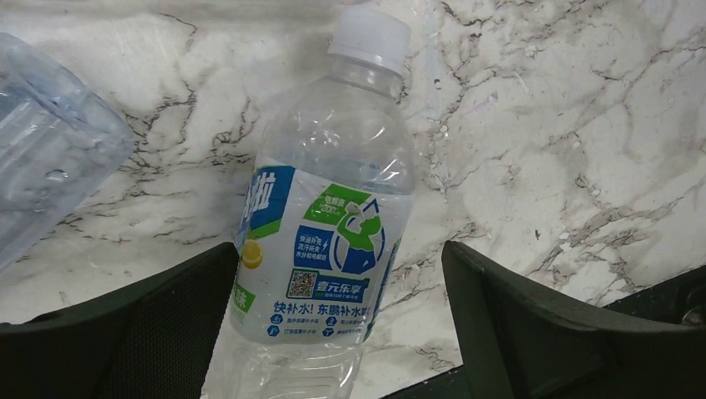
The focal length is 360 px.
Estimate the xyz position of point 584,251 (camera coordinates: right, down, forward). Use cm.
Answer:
(17.5, 3.6, 27.4)

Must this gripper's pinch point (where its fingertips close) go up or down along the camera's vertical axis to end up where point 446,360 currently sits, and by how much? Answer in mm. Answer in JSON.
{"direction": "down", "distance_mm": 98}

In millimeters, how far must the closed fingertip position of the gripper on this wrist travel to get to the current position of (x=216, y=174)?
73

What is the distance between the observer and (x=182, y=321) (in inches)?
4.04

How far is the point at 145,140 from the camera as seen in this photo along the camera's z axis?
0.16 m

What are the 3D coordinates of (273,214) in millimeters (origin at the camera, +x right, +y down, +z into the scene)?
(-30, 4, 129)

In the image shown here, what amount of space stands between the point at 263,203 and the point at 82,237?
0.10 meters

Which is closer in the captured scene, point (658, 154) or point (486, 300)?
point (486, 300)

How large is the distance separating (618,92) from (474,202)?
0.398ft

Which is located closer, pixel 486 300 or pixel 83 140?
pixel 486 300

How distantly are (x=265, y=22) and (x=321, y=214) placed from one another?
0.09m

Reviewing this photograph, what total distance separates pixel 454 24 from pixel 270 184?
13.1 centimetres

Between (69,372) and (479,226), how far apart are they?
216 millimetres

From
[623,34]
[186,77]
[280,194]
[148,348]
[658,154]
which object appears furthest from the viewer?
[658,154]

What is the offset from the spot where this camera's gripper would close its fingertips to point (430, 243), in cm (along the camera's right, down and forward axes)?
(5.4, 0.6, 7.8)

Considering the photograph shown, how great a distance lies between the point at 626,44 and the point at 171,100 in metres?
0.27

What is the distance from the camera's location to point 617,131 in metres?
0.24

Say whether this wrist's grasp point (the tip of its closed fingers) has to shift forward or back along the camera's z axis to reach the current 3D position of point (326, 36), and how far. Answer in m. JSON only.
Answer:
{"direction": "forward", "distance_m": 0.019}

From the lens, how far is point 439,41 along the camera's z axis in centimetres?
18.6

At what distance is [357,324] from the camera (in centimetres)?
14.2

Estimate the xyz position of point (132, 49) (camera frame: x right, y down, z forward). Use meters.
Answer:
(-0.092, -0.064, 0.148)

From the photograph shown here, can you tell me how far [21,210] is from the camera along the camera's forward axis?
12.9 centimetres

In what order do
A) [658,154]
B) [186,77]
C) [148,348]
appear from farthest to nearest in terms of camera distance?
1. [658,154]
2. [186,77]
3. [148,348]

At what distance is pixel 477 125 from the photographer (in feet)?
0.69

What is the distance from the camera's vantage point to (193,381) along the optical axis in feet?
0.36

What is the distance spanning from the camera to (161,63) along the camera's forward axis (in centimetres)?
15.2

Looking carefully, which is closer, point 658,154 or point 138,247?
point 138,247
